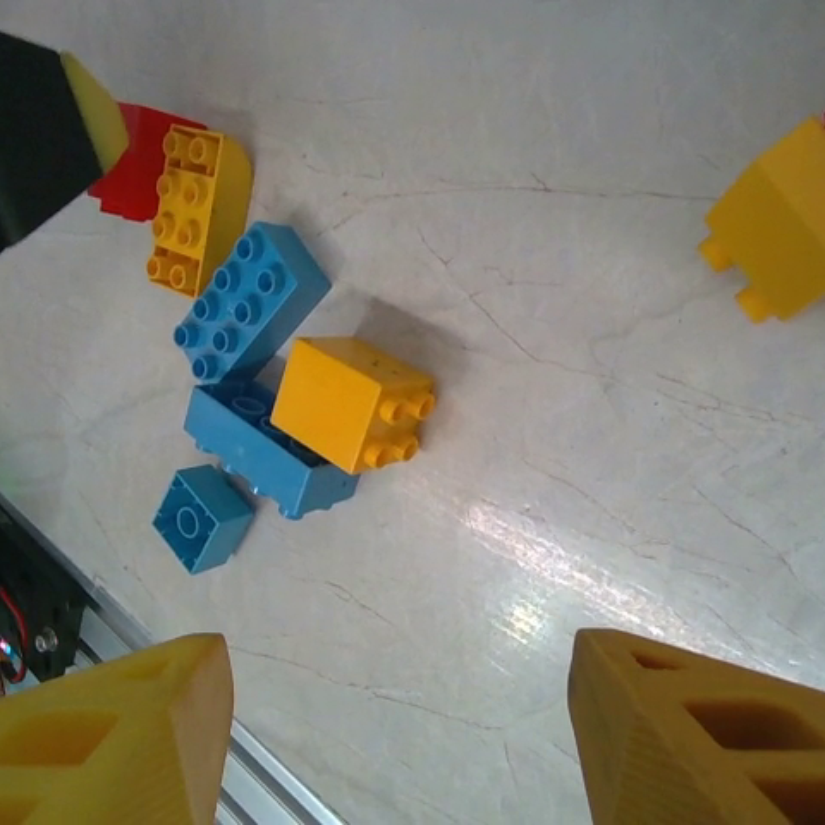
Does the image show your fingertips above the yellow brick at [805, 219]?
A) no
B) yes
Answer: A
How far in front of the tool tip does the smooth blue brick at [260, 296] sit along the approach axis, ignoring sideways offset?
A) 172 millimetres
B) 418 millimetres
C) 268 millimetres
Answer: A
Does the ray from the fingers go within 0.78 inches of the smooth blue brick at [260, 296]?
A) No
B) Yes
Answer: A
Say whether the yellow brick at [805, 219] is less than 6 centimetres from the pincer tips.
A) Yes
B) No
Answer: B
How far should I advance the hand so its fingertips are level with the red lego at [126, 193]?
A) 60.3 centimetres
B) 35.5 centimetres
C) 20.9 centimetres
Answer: C
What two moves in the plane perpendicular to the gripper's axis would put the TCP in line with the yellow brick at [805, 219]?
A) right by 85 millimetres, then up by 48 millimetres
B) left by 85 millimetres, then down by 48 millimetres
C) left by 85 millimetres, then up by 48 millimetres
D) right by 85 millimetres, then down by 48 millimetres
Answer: A
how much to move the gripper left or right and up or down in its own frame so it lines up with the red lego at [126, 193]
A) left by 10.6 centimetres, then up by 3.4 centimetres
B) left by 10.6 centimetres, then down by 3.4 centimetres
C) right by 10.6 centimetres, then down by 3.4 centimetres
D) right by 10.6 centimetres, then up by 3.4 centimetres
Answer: A
